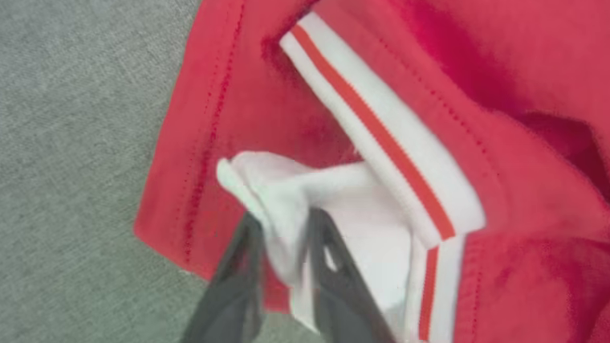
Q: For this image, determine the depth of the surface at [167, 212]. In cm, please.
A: It's roughly 12.5 cm from the lens.
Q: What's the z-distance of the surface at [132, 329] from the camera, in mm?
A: I'd estimate 129 mm.
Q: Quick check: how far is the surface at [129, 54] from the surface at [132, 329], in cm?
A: The distance is about 9.1 cm.
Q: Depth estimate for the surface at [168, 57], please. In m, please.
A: Estimated at 0.130 m.
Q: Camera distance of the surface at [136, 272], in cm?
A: 12.9 cm or so.
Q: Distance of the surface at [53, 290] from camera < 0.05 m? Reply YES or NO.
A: NO.
